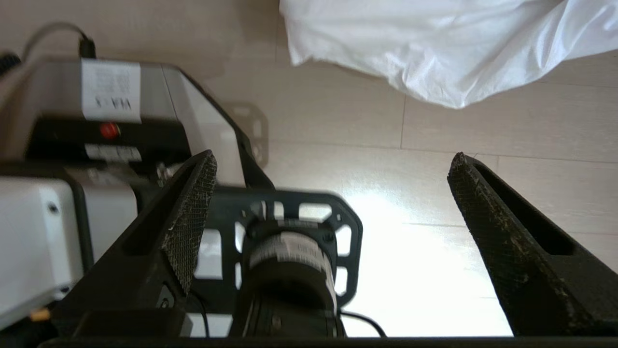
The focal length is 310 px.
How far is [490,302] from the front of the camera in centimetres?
99.1

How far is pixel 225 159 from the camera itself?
0.605m

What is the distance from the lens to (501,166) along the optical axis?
898 millimetres

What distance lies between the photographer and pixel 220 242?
342 millimetres

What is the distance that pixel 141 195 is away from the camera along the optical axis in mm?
316

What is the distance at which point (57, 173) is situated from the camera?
33.7 cm

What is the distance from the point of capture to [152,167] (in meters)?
0.574

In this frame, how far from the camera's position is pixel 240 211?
1.081 ft

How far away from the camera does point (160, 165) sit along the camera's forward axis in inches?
22.87
